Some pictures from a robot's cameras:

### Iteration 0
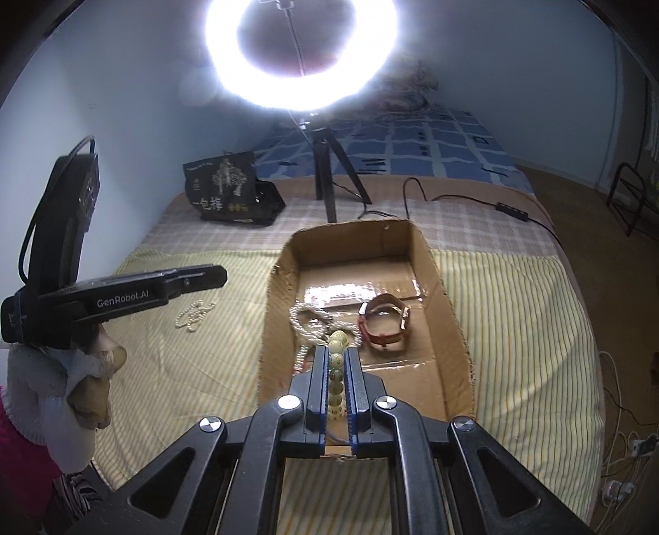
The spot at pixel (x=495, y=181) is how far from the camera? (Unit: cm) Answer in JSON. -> {"result_cm": 49.1}
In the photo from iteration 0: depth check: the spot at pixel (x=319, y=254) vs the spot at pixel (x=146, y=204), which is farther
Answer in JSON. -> {"result": "spot at pixel (x=146, y=204)"}

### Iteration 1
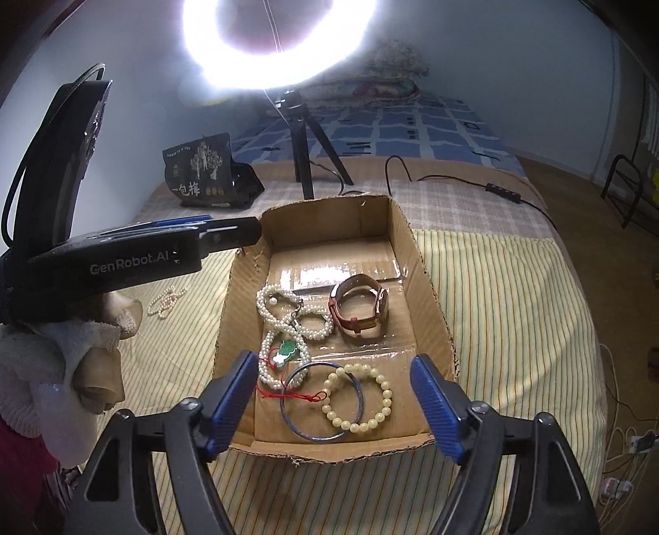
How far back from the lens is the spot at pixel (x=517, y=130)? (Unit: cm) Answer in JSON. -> {"result_cm": 105.7}
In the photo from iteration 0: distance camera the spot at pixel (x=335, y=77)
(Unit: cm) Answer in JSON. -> {"result_cm": 25.7}
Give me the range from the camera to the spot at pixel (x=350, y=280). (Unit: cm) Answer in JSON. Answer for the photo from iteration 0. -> {"result_cm": 33.2}
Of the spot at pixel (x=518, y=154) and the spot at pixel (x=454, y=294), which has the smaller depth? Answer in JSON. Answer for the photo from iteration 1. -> {"result": "spot at pixel (x=454, y=294)"}
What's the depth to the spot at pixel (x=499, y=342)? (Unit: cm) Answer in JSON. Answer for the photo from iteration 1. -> {"result_cm": 21.0}
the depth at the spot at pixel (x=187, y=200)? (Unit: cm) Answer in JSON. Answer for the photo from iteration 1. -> {"result_cm": 46.4}
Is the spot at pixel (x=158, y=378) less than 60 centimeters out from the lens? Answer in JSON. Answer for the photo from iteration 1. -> {"result": true}
